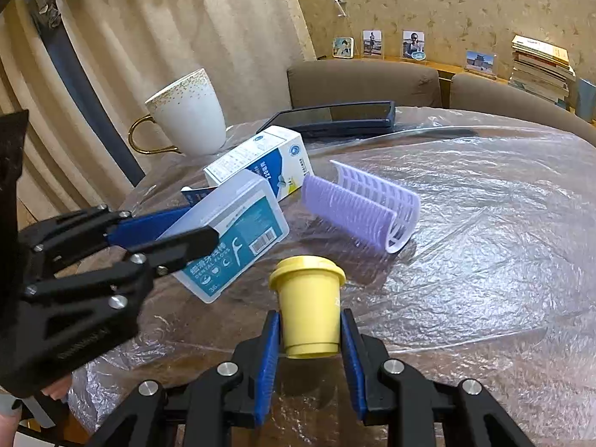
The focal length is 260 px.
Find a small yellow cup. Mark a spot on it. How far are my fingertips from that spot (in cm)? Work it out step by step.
Where the fingertips would meet: pixel (310, 328), depth ≈ 12.9 cm
Small yellow cup: pixel (309, 307), depth ≈ 10.4 cm
Ahead = object depth - fingertip depth = 10.4 - 12.9 = -2.5 cm
Right of the fingertips ≈ -0.1 cm
Down from the fingertips ≈ -1.6 cm
Distance = √(ahead² + right² + down²) = √((-2.5)² + (-0.1)² + (-1.6)²) = 3.0 cm
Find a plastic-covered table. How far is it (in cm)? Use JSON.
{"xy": [514, 268], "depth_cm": 11.9}
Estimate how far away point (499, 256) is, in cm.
12.7
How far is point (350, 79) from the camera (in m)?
1.019
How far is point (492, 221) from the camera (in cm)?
14.3
